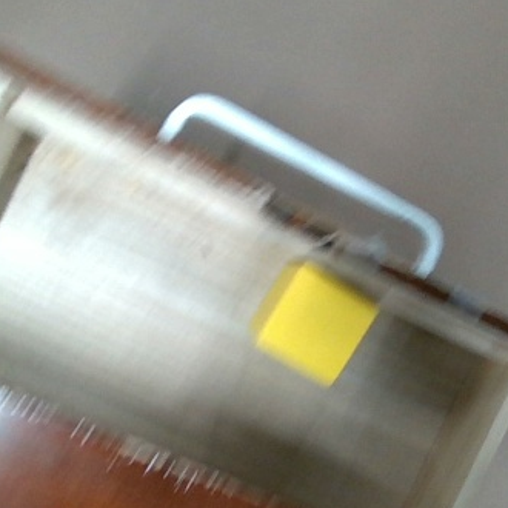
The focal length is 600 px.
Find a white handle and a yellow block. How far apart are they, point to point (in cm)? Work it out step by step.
White handle: pixel (208, 108), depth ≈ 45.0 cm
Yellow block: pixel (314, 319), depth ≈ 31.2 cm
Gap in the image plane ≈ 17.4 cm
Depth gap = 45.0 - 31.2 = 13.8 cm
Straight-line distance = sqrt(gap in the image plane^2 + depth gap^2) = sqrt(17.4^2 + 13.8^2) = 22.2 cm
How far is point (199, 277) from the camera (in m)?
0.345
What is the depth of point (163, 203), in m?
0.335
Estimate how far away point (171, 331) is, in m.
0.346
